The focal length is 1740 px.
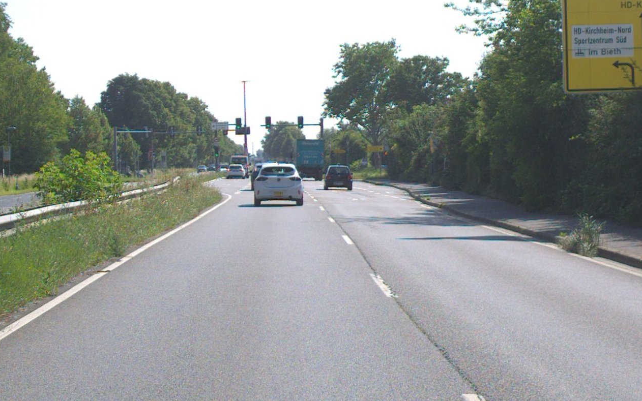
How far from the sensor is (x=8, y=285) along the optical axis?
1634 centimetres

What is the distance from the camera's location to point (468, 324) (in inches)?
641

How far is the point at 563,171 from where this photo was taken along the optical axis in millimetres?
50108

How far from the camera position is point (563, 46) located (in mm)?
47919

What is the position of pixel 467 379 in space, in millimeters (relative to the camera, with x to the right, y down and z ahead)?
(1031, 1250, 12266)

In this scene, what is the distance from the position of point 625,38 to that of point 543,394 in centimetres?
2932

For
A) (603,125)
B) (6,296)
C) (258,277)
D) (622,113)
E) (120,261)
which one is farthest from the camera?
(603,125)

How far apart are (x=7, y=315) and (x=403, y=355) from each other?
12.9 ft

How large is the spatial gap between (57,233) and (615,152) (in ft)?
73.3

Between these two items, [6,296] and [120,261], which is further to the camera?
[120,261]

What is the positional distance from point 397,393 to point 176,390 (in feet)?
4.77

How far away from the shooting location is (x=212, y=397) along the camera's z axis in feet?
36.6

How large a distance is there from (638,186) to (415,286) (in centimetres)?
1835

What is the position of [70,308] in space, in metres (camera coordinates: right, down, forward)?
(-2.53, 1.09, 17.60)

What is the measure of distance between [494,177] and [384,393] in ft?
205

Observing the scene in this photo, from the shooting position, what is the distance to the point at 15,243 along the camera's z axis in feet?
67.9

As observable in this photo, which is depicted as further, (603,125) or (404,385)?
(603,125)

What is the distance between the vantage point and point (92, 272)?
22.3 meters

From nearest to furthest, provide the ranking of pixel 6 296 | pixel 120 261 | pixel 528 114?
pixel 6 296 → pixel 120 261 → pixel 528 114

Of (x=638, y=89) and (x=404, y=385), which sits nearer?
(x=404, y=385)

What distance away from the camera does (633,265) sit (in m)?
25.9

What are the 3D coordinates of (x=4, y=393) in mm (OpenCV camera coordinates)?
(-2047, 1244, 11267)

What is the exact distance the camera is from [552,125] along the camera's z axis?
5014cm
